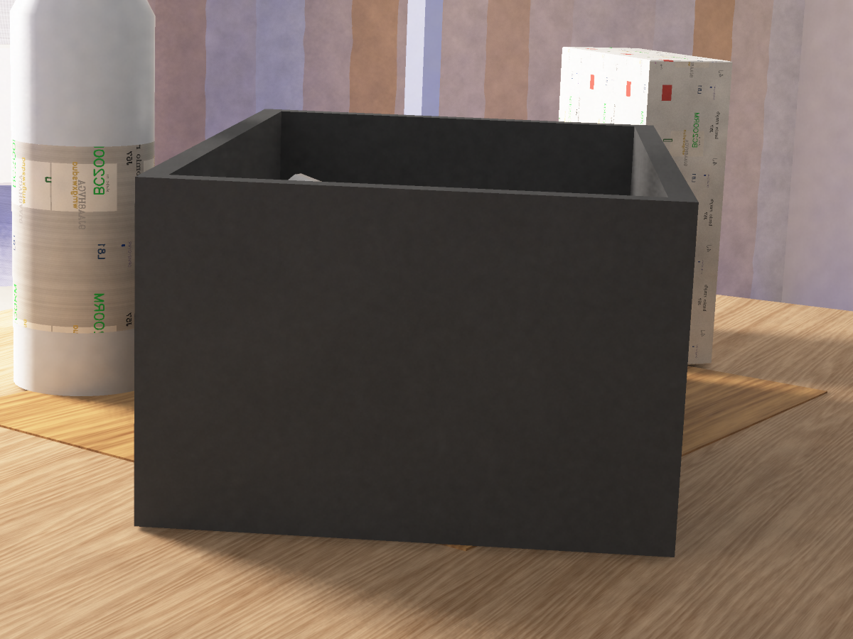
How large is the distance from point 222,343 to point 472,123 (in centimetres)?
38.7

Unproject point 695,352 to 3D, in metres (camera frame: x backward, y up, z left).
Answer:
(-1.248, -0.023, -0.189)

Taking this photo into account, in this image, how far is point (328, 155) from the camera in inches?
46.75

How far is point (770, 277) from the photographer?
17.767 feet

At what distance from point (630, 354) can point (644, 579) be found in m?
0.104

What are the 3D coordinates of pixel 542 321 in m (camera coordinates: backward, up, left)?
(-0.826, -0.001, -0.054)

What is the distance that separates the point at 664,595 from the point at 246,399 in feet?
0.706

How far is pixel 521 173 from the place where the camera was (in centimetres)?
118.1

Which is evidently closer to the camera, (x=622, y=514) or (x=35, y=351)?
(x=622, y=514)

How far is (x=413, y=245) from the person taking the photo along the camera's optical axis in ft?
2.700

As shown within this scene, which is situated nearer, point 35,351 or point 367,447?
point 367,447

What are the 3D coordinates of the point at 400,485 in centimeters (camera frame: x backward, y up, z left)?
(-84.7, -7.9, 1.2)

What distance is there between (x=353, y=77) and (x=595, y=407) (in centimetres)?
396.5

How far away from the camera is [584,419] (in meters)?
0.834

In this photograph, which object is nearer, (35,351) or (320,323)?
(320,323)

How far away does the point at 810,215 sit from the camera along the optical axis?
529.5 cm

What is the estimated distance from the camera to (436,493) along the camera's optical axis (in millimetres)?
846

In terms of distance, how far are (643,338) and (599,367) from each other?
2.5 centimetres

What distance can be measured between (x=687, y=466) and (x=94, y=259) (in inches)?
14.91

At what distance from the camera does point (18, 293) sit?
1.107 m

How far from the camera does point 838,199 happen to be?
5170mm
